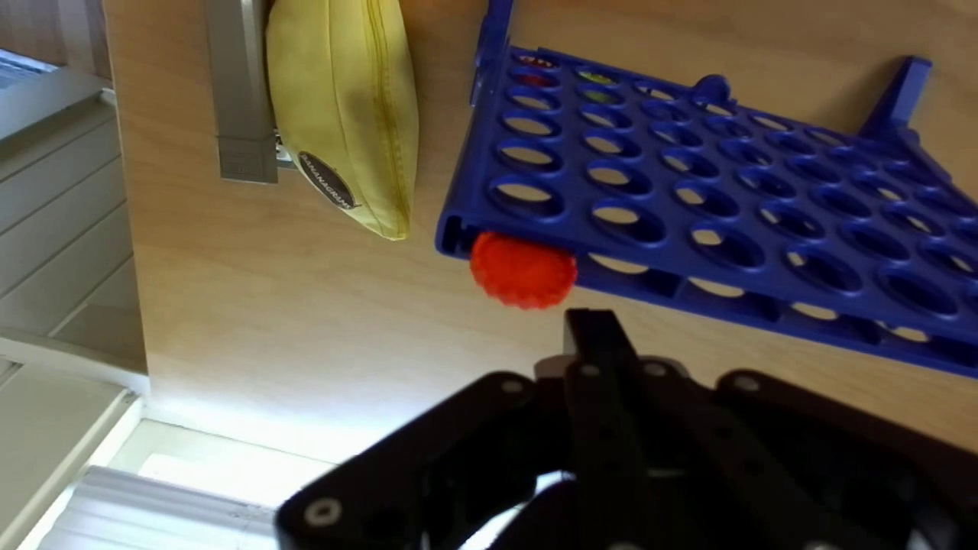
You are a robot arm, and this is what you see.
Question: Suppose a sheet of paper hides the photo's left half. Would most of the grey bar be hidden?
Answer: yes

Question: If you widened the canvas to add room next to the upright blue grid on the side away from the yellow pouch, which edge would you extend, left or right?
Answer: right

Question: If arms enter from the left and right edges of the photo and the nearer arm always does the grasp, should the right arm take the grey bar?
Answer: no

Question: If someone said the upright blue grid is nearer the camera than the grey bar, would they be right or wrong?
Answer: right

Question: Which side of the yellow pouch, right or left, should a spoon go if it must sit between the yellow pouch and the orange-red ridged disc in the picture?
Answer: right

